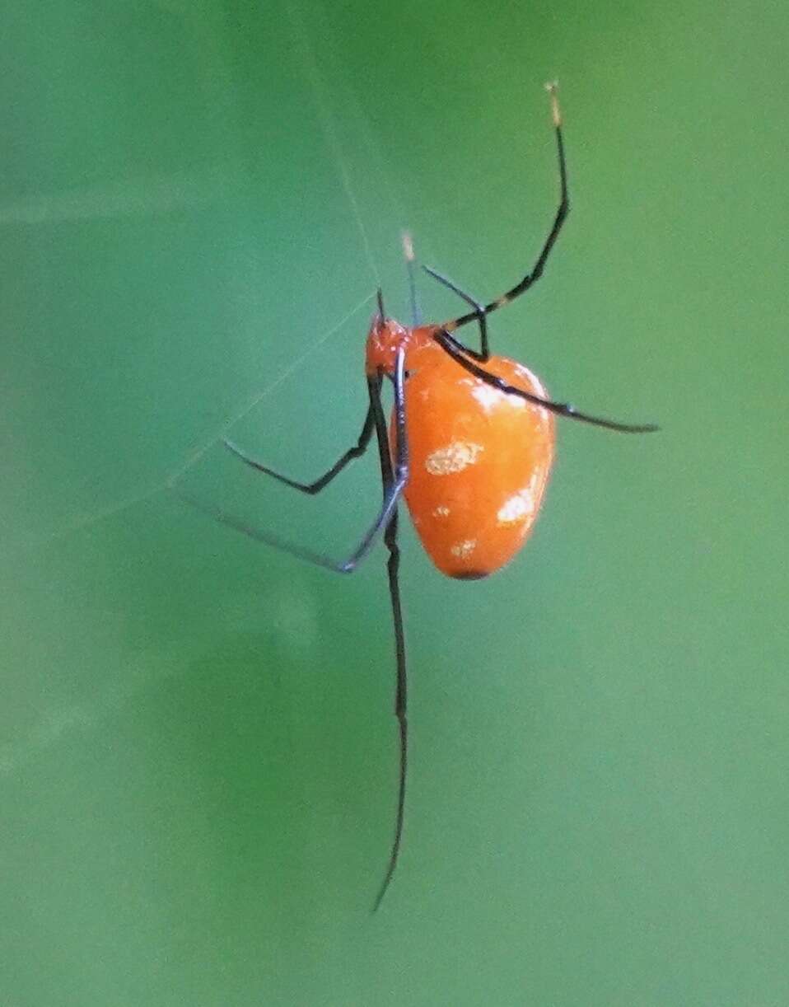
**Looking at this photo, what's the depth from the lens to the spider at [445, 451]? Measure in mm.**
around 22 millimetres

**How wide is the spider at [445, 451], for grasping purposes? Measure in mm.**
around 6 millimetres

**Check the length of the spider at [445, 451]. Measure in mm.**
around 12 millimetres

